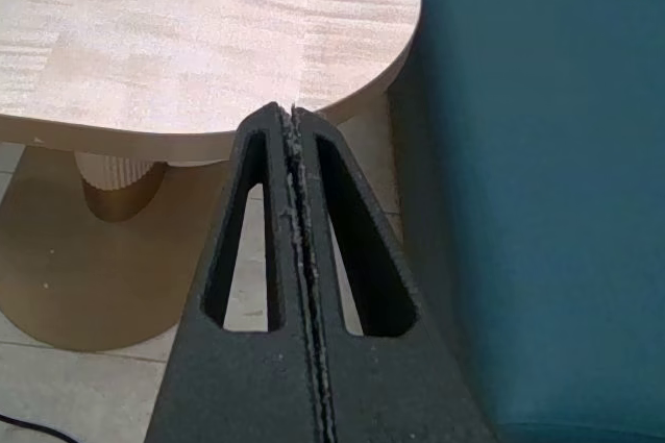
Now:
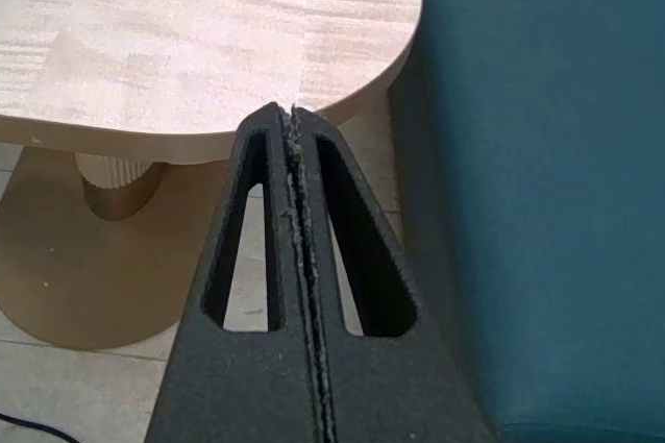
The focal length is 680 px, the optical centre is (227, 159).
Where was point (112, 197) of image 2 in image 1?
[112, 198]
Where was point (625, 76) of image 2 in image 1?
[624, 78]
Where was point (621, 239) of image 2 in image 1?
[620, 239]
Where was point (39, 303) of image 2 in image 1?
[39, 305]
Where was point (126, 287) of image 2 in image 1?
[126, 288]
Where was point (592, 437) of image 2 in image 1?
[591, 437]
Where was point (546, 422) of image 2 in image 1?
[546, 422]
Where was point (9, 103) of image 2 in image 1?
[12, 103]
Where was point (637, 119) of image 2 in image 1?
[636, 120]
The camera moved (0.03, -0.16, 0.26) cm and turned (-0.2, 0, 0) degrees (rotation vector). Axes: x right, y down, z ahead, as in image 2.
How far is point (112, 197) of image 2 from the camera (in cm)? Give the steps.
In image 1: (112, 198)
Lens distortion: small
Without the rotation = (112, 198) rotated by (0.2, 0, 0) degrees = (112, 196)
Disparity in y = 196 - 197 = -1 px, too small to triangulate
Depth ≈ 108.9 cm
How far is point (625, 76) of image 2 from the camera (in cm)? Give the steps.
In image 1: (624, 78)
Lens distortion: small
Without the rotation = (624, 78) rotated by (0.2, 0, 0) degrees = (624, 76)
Disparity in x = 624 - 625 = -1 px, too small to triangulate
Depth ≈ 83.3 cm
